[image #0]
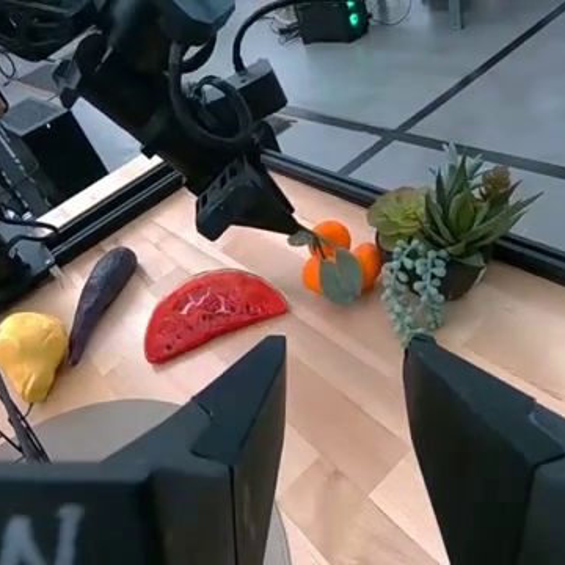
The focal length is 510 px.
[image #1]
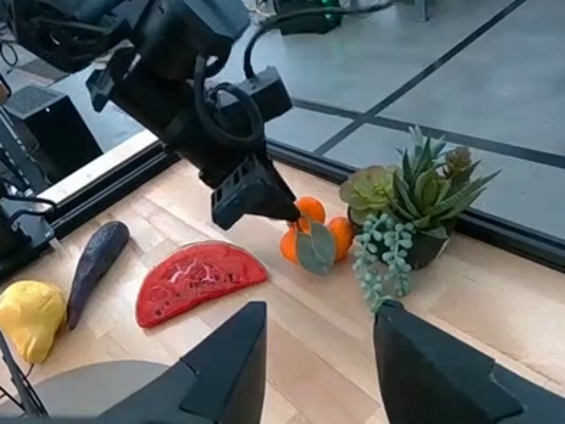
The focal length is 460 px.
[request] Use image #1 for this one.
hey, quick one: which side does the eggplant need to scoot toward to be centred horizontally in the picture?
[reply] right
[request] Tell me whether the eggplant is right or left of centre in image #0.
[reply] left
